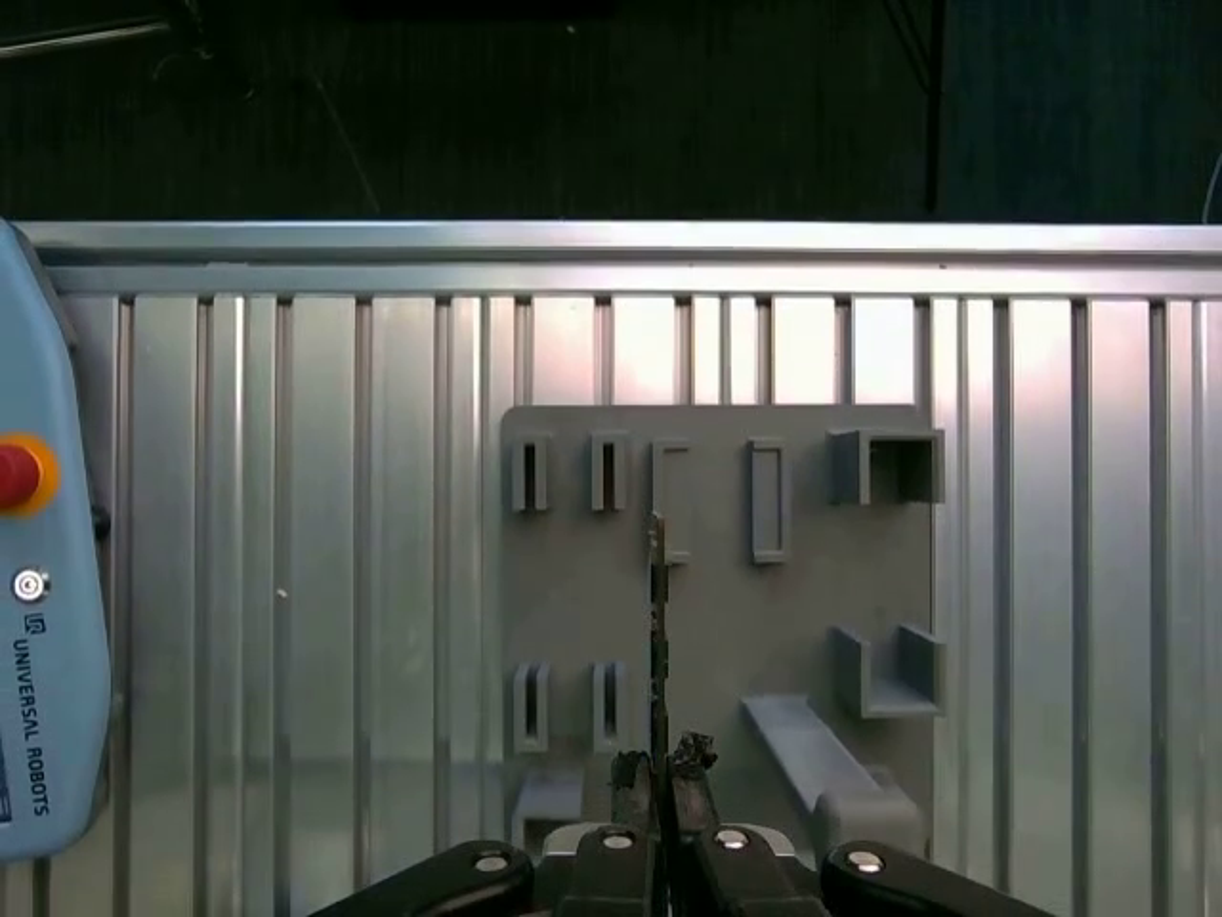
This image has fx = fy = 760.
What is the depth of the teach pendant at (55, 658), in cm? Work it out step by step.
Actual span ≈ 25.0 cm
Opposite edges: (55, 300), (55, 853)
Span in pixels = 853 - 300 = 553 px
Depth = focal length · actual span / span in pixels = 760 · 25.0 / 553 = 34.4 cm
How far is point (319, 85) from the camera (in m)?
1.156
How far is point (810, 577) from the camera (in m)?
0.364
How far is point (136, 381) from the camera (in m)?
0.367
